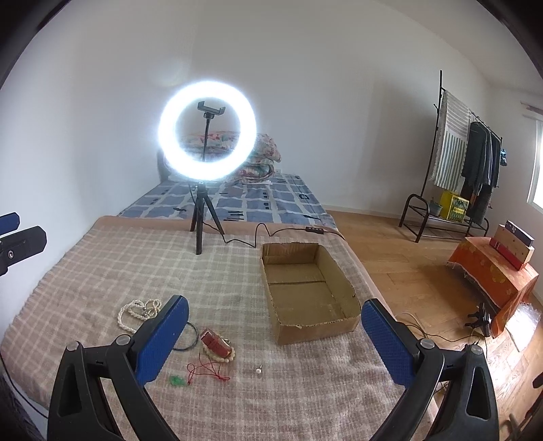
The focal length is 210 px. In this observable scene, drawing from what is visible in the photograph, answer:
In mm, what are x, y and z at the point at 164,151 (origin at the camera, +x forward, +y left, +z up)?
(476, 291, 228)

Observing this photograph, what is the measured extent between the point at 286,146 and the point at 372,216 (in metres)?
1.10

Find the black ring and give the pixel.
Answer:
(190, 336)

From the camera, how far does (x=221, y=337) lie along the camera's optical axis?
13.51 inches

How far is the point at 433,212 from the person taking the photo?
1575mm

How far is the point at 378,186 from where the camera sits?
1.86 meters

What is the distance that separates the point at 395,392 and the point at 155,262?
2.065ft

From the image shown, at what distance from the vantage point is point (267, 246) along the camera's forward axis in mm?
533

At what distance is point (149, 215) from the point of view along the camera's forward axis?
76.6 cm

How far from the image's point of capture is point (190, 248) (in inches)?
23.02

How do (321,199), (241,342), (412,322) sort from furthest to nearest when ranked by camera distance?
(321,199), (412,322), (241,342)

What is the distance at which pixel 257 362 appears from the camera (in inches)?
12.08

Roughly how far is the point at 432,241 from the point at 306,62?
6.624 feet

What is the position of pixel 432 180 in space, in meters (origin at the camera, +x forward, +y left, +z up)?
(1.442, -1.438, 0.505)

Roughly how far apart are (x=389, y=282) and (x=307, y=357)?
95.3 centimetres

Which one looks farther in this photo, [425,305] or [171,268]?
[425,305]

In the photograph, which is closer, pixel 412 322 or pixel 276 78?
pixel 412 322

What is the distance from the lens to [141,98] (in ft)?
2.41
